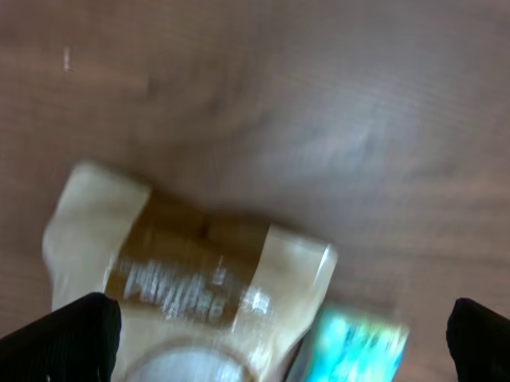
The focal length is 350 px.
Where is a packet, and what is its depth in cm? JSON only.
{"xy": [214, 279], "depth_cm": 18.6}
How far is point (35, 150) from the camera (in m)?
0.19
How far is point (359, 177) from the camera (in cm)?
20.5
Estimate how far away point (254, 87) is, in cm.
19.4
